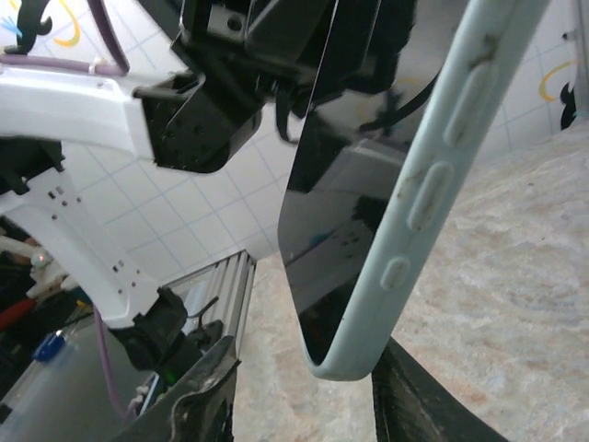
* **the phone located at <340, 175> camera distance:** 0.082 m
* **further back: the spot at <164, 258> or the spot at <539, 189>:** the spot at <164, 258>
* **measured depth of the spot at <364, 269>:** 0.063 m
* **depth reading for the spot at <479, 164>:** 0.708 m
